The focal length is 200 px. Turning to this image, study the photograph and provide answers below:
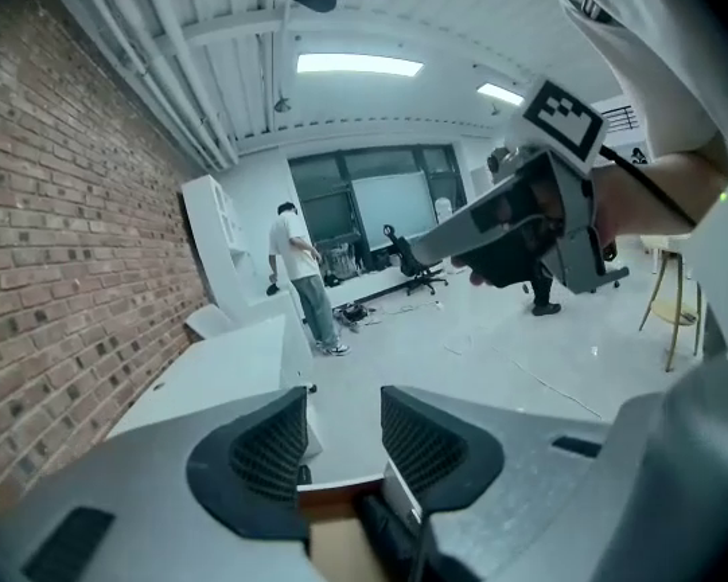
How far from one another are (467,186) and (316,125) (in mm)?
3245

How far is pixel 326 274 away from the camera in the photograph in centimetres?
333.9

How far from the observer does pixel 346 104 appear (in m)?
2.19

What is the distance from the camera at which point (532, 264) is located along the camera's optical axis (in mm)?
158

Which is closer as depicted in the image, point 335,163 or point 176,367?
point 176,367

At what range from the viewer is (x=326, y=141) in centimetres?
265.5

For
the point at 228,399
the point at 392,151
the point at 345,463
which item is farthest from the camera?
the point at 392,151

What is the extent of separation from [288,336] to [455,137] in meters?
4.75

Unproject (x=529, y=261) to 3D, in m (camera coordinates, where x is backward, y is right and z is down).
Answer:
(-0.158, 0.150, -0.027)

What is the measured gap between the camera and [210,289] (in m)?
1.49

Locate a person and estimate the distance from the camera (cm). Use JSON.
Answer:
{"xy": [304, 284], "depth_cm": 179.0}

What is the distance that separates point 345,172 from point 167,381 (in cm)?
352.7

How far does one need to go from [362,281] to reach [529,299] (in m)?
2.29

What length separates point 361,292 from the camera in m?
3.27

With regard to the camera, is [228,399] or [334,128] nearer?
[228,399]

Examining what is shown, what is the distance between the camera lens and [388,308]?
275.9 cm

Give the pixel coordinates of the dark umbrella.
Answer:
(390, 539)

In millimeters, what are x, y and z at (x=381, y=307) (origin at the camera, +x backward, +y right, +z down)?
(-2878, 249, 229)

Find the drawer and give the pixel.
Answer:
(335, 559)

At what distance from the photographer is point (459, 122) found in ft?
10.94
